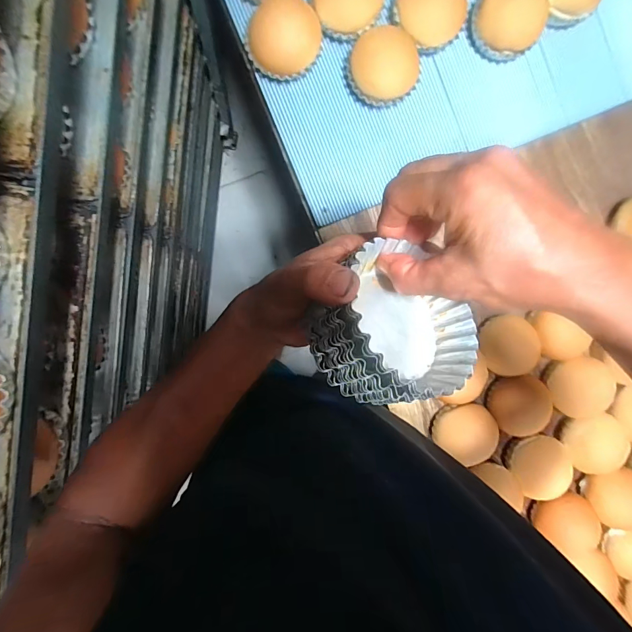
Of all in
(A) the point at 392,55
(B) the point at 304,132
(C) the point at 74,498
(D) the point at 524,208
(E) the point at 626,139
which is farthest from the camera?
(E) the point at 626,139

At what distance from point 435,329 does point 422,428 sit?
0.372 metres

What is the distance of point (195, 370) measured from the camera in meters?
0.294

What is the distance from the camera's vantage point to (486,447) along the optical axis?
21.52 inches

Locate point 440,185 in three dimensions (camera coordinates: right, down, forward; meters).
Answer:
(0.065, -0.068, 0.196)

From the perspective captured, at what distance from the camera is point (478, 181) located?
18.6cm

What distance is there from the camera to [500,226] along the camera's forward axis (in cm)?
19.0

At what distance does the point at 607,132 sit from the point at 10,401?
0.825m

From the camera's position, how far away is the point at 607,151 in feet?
1.958

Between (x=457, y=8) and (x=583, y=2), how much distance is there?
177 mm

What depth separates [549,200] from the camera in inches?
7.68

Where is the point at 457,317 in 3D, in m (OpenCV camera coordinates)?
(0.098, 0.001, 0.264)

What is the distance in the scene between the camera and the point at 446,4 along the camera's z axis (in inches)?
19.11

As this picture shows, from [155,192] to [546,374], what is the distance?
673 millimetres

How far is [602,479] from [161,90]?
2.935 feet

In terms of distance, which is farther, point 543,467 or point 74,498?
point 543,467

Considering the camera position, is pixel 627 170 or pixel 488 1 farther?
pixel 627 170

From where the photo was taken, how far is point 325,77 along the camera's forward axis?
1.704 feet

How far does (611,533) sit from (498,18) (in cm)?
77.8

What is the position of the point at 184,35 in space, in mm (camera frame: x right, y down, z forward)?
(-226, -482, 649)

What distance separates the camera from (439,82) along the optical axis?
1.747 ft

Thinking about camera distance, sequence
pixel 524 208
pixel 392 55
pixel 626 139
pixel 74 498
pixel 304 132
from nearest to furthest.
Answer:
1. pixel 524 208
2. pixel 74 498
3. pixel 392 55
4. pixel 304 132
5. pixel 626 139

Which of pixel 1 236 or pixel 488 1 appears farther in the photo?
pixel 488 1
